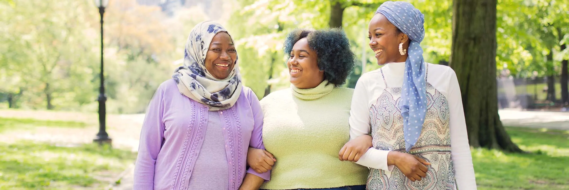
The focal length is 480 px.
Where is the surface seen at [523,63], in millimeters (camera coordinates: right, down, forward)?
(13572, -1783, 27297)

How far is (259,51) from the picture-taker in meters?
12.9

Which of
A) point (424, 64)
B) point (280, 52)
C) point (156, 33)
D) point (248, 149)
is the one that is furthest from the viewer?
point (156, 33)

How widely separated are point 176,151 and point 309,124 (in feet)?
2.80

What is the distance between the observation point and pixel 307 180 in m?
3.04

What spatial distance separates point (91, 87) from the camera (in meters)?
28.9

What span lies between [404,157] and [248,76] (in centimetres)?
2106

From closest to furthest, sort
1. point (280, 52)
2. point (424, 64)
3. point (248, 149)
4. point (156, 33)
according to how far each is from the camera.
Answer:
1. point (424, 64)
2. point (248, 149)
3. point (280, 52)
4. point (156, 33)

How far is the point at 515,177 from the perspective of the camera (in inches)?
286

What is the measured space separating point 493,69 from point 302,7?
4.80 meters

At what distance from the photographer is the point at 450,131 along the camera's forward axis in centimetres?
276

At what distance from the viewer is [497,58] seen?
43.4ft

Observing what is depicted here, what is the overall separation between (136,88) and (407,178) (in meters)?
35.9

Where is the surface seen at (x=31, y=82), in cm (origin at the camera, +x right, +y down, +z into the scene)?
(-1320, -66, 2506)

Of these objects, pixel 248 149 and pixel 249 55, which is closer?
pixel 248 149

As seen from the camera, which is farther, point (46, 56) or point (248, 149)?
point (46, 56)

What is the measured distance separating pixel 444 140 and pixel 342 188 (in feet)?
2.34

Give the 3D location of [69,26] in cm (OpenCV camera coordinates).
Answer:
(-1151, -365, 2578)

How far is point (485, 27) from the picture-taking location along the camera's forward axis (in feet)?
30.7

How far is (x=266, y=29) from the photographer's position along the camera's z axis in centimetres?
2288

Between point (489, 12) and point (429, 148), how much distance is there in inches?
301

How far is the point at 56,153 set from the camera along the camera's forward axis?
1026cm

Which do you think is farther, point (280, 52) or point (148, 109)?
point (280, 52)
